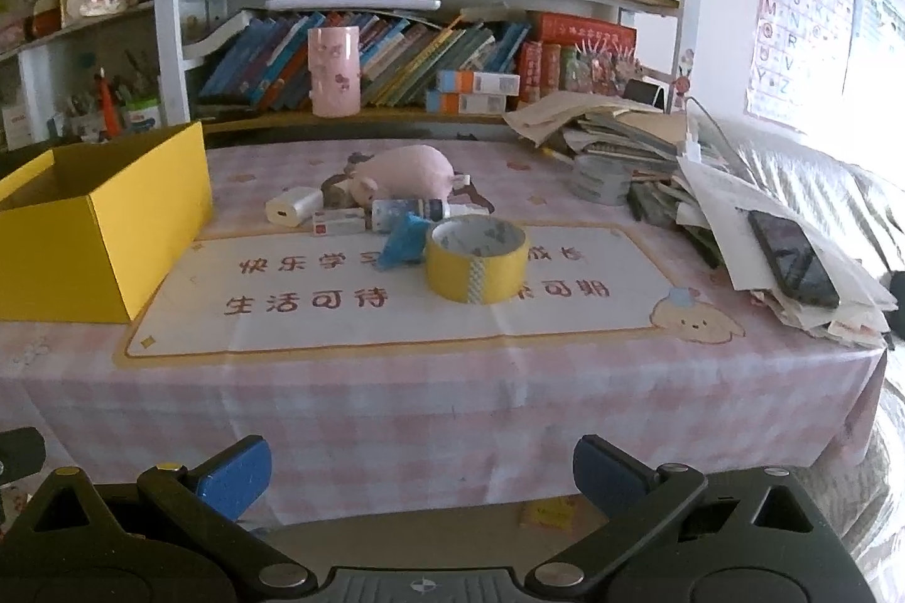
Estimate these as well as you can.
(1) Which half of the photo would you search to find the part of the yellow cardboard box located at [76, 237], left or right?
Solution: left
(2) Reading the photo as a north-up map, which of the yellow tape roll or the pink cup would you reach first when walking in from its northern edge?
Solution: the pink cup
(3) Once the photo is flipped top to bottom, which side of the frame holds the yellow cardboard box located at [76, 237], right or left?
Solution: left
